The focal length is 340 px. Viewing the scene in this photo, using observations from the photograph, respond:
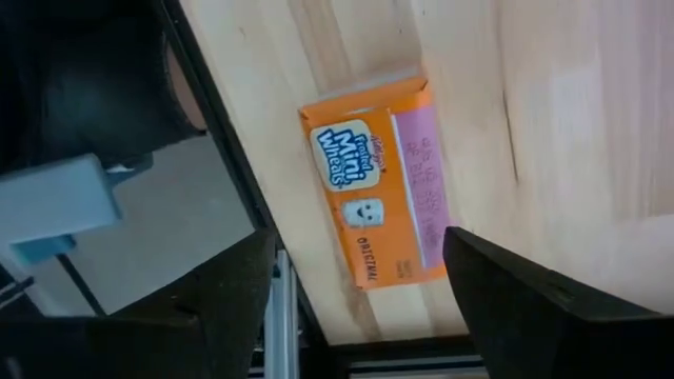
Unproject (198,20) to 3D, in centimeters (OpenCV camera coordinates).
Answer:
(-9.2, -11.3, 23.2)

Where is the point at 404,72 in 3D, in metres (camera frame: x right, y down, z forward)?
(0.044, -0.072, 0.214)

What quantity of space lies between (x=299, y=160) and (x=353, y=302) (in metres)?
0.13

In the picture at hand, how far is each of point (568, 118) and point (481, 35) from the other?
0.07m

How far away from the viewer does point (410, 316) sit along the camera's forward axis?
0.945 ft

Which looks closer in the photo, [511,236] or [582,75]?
[582,75]

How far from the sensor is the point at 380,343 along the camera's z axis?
308mm

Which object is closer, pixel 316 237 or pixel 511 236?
pixel 511 236

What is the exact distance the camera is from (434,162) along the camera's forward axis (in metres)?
0.11

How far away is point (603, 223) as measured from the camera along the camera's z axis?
0.728 feet

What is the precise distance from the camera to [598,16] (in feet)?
0.59

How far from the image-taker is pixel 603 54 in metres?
0.19

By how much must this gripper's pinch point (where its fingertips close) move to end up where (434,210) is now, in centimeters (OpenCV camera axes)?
(2.2, -1.1, 0.5)

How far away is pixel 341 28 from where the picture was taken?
213mm

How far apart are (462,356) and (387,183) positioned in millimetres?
226

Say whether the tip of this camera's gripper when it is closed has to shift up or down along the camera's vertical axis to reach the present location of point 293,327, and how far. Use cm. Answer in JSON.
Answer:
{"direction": "down", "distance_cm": 9.4}

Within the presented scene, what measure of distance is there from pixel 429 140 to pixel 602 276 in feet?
0.71

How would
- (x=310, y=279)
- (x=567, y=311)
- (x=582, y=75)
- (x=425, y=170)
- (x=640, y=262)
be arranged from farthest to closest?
(x=310, y=279)
(x=640, y=262)
(x=582, y=75)
(x=425, y=170)
(x=567, y=311)

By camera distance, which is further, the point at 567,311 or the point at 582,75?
the point at 582,75

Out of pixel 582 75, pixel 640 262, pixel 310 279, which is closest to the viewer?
pixel 582 75

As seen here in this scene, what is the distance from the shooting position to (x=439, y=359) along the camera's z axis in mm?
280

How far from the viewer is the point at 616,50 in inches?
7.26

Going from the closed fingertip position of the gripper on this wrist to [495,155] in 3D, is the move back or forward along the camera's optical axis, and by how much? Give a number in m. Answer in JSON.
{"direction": "forward", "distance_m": 0.112}

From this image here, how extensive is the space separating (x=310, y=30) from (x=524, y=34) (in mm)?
126

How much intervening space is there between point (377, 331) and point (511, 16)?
257 mm

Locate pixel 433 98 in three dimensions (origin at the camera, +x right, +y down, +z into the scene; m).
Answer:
(0.062, -0.056, 0.216)

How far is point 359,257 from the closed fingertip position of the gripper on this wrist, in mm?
20
